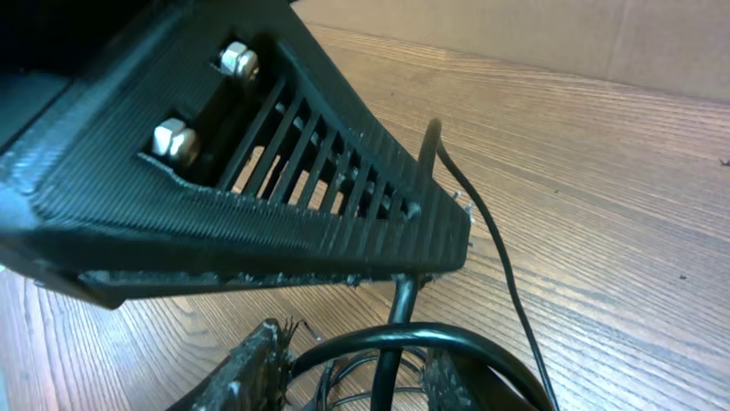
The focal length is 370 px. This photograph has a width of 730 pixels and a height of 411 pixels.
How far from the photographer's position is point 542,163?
16.70 inches

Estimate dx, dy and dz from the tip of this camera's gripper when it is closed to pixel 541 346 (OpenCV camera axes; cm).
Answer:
(15.8, 9.1, 23.0)

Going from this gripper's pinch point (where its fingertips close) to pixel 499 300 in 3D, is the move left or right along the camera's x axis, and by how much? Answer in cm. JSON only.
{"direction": "right", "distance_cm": 13.3}

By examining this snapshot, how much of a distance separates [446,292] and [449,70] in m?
0.354

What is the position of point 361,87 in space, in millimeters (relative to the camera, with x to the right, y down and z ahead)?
(-2, -195, 621)

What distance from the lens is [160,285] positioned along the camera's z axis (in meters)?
0.073

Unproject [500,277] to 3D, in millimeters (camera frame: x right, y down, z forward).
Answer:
(138, 74, 369)

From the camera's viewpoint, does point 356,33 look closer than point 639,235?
No

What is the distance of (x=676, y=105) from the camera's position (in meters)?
0.405

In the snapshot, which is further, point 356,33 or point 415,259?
point 356,33

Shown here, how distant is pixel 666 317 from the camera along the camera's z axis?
11.97 inches

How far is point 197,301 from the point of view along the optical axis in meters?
0.491

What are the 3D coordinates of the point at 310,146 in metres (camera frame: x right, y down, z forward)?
(-0.011, -0.013, 0.082)

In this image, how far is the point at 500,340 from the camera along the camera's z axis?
1.112 ft

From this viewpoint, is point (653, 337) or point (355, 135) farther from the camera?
point (653, 337)

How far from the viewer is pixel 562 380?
30.6 centimetres

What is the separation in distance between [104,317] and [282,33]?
62.0 centimetres

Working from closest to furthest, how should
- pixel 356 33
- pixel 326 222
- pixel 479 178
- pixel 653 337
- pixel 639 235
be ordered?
1. pixel 326 222
2. pixel 653 337
3. pixel 639 235
4. pixel 479 178
5. pixel 356 33

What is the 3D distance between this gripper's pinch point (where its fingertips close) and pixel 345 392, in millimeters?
307

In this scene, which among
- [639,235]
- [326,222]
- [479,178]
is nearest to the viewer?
[326,222]

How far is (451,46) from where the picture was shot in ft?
1.931

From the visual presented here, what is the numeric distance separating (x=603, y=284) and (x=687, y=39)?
265mm

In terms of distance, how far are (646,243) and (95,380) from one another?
2.156 feet

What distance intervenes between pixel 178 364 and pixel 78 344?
201 mm

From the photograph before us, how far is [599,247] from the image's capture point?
35.2cm

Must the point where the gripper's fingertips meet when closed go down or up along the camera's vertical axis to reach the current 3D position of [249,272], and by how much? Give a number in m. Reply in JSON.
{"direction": "up", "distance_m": 0.022}

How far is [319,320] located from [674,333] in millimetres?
322
